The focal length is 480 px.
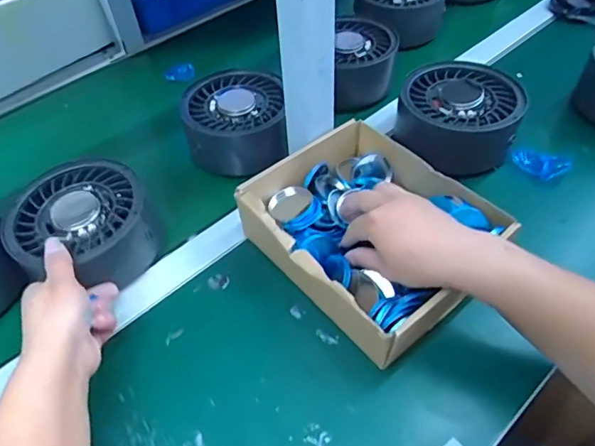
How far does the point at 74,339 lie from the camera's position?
0.352 meters

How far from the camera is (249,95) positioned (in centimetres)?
59.4

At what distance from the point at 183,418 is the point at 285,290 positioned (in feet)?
0.495

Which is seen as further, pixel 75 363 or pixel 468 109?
pixel 468 109

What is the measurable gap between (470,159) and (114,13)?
58.6 cm

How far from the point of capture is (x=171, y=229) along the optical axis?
92.7cm

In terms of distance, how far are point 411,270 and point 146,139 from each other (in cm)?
63.7

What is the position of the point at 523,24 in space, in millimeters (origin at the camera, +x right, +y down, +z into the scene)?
(391, -345, 838)

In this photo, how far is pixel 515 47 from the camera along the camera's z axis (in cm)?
74.0

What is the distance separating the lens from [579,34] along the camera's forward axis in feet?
2.472

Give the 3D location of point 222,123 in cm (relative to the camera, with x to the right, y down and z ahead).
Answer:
(-9.0, -11.8, 56.3)

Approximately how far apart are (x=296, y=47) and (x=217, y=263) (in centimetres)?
23.0

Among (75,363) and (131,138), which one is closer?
(75,363)

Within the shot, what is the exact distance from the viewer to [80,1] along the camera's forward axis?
73.7cm

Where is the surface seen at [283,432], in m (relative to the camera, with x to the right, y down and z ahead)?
(-0.011, 0.171, 0.389)

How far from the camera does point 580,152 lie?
57.5 cm

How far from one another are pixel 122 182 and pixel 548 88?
22.65 inches

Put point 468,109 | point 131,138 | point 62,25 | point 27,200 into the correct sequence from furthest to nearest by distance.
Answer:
1. point 131,138
2. point 62,25
3. point 468,109
4. point 27,200

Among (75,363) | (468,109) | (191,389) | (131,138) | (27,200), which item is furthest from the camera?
(131,138)

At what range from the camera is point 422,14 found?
2.331 feet

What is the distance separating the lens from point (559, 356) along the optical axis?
0.367 metres

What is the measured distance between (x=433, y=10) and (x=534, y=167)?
314 mm

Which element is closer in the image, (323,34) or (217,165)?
(323,34)
